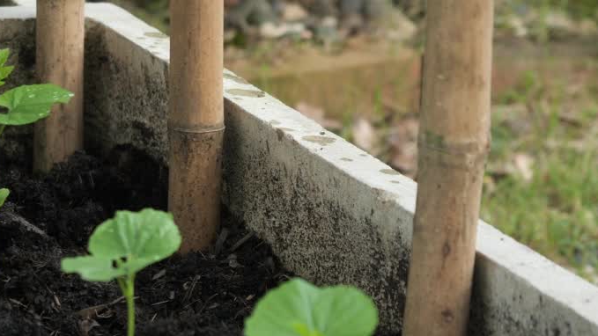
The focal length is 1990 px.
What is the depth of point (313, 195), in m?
1.373
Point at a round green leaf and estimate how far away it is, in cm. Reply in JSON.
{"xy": [309, 317], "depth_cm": 107.6}
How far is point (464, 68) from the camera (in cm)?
116.2
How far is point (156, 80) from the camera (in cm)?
157.2
